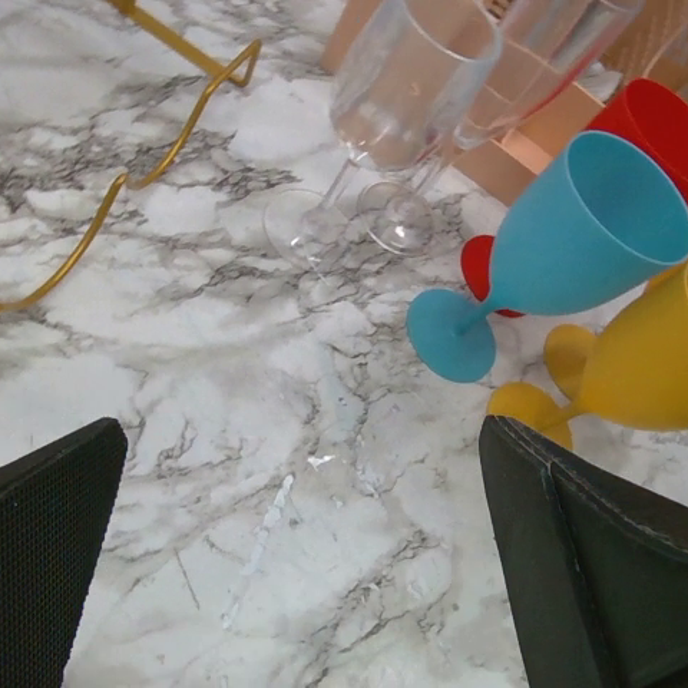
<question>If the blue cup at column 596, row 225 swapped spots with whatever lies at the centre of the frame, would the centre item head left or right?</question>
<answer>Right</answer>
<question>Which side of the image centre has room free of the red cup at column 677, row 132, left or right?</question>
<answer>Left</answer>
<question>Would swinging the camera right bring the red cup at column 677, row 132 closer to the middle of the image?</question>
<answer>Yes</answer>
<question>Would the blue cup at column 596, row 225 be on the right or left hand side of a person facing the camera head-on?</question>
<answer>Left</answer>
